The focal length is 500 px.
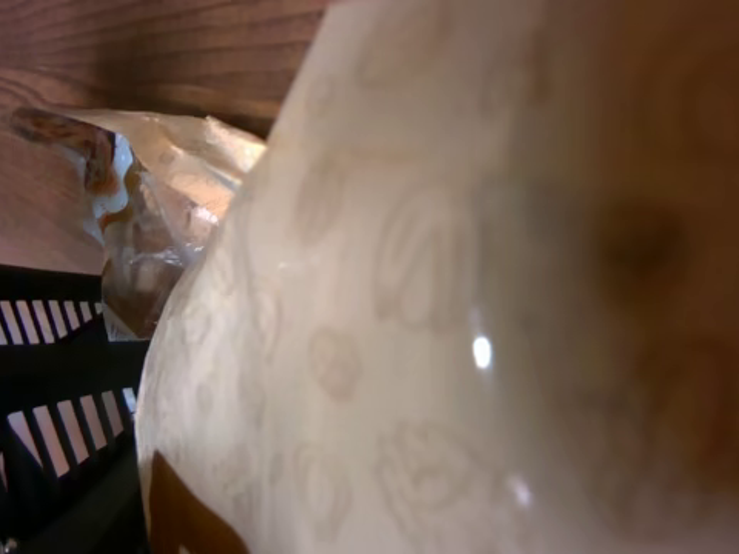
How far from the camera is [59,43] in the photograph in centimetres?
19.0

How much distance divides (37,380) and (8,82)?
0.215 meters

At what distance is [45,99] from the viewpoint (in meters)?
0.213

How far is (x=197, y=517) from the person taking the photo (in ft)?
0.249

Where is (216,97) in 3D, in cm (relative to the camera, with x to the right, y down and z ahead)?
(-4.5, -5.3, 14.2)

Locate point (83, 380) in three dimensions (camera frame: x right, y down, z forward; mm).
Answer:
(-65, 24, 109)

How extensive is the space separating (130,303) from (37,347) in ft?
0.135

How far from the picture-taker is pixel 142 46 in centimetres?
15.6

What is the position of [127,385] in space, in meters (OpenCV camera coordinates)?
(-0.060, 0.027, 0.118)

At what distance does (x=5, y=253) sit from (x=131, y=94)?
24.5 cm

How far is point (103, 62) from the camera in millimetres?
174

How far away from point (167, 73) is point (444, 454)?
0.477 ft

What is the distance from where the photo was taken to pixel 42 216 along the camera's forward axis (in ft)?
0.866

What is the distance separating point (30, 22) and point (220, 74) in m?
0.131

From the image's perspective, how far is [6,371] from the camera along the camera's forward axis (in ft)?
0.309

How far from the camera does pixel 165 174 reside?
13.7 cm

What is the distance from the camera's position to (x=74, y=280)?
17.0 cm
